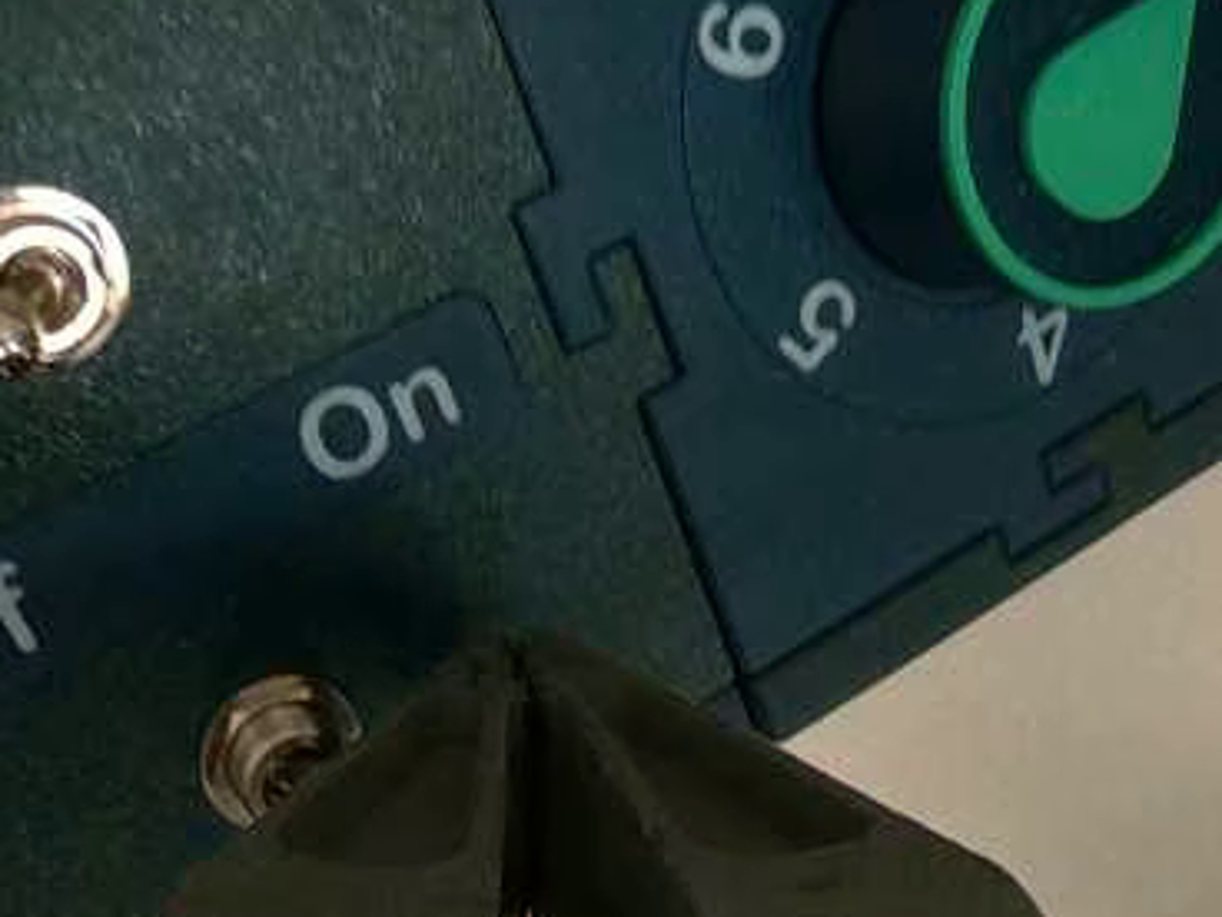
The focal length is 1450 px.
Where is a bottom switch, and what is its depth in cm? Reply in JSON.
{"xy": [277, 739], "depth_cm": 14.4}
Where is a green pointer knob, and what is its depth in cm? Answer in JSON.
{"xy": [1110, 68], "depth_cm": 13.8}
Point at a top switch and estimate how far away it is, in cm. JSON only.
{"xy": [28, 277], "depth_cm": 12.8}
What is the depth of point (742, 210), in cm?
15.1
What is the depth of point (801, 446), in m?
0.16
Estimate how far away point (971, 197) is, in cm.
13.5
